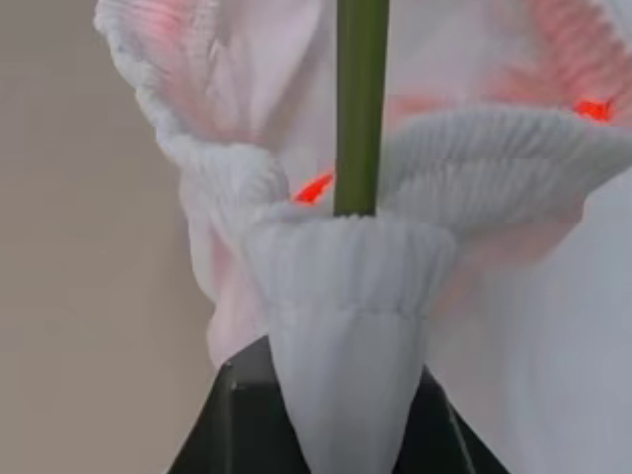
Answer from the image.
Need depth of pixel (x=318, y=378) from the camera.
6 cm.
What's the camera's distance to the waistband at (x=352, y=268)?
6 cm.
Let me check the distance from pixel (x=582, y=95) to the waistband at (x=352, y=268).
5 cm.
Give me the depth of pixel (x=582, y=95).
10 cm.
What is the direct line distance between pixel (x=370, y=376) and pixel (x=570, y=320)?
17 cm.
